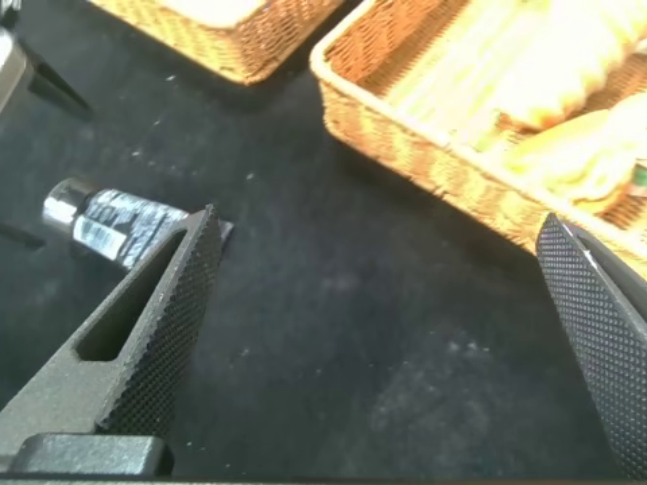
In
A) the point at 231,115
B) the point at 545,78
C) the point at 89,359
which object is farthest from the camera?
the point at 231,115

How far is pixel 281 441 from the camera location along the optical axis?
10.99 inches

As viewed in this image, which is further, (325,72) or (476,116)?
(476,116)

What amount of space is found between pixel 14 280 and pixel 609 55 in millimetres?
490

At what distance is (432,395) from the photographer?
10.80 inches

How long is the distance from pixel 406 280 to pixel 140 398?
249 millimetres

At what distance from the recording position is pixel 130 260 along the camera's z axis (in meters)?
0.333

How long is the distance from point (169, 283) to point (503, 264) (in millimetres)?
262

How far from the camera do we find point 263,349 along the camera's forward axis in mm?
308

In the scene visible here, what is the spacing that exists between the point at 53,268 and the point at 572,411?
0.396 meters

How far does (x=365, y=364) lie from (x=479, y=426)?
0.079m

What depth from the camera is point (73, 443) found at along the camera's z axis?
66 millimetres

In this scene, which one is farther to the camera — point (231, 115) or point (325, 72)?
point (231, 115)

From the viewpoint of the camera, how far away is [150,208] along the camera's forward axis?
346 millimetres

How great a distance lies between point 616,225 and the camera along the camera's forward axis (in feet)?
0.979

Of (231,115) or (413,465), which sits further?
(231,115)

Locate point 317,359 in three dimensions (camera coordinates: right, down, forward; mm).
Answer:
(-4, 79, 298)

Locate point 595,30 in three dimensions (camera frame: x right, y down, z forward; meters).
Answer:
(0.191, -0.149, 0.297)

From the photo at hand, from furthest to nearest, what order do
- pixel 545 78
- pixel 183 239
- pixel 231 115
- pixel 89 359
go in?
pixel 231 115 > pixel 545 78 > pixel 183 239 > pixel 89 359

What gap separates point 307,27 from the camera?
427 millimetres

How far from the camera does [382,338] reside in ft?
0.972

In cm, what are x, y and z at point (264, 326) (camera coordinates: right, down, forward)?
(-4.1, 6.0, 31.5)
